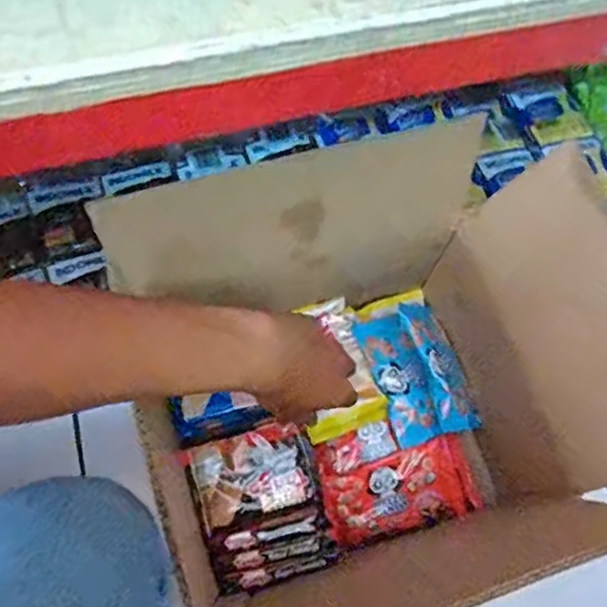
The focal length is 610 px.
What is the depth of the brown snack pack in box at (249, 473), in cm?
64.7
